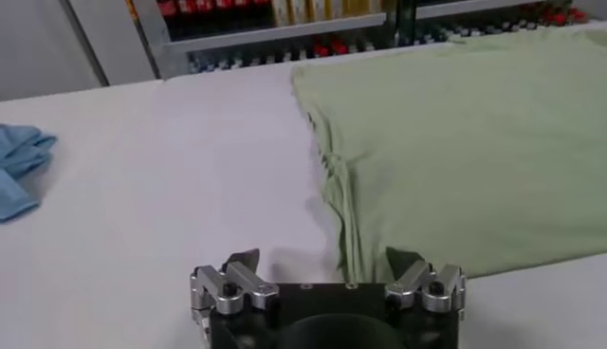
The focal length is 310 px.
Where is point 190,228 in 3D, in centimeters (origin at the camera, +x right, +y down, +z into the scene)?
(-11.2, 4.8, 30.7)

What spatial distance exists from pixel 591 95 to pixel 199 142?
1.765 feet

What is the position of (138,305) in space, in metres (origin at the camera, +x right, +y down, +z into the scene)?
(-0.131, 0.100, 0.246)

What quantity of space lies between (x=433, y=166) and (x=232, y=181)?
224 millimetres

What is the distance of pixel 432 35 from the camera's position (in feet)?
4.64

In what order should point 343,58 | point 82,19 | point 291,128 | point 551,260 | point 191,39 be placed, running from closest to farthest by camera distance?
point 551,260
point 291,128
point 343,58
point 191,39
point 82,19

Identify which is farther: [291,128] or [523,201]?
[291,128]

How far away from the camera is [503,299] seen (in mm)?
227

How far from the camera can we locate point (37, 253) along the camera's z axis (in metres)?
0.30

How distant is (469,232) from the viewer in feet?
0.89

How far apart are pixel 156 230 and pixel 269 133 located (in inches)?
7.66

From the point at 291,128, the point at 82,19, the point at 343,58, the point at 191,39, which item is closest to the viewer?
the point at 291,128

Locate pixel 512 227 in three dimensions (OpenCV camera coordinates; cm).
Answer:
(18.3, 4.2, 27.2)

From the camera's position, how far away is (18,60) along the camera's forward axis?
1.85 meters

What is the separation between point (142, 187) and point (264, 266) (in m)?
0.20

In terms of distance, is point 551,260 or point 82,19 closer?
point 551,260

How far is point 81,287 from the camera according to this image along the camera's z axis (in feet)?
0.86

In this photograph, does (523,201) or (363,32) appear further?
(363,32)

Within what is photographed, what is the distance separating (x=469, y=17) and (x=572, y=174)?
1.44 m

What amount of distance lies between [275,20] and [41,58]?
1.58 metres

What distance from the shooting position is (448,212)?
0.29 meters

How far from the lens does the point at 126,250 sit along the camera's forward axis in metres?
0.29

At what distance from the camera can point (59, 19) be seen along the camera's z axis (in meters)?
1.73
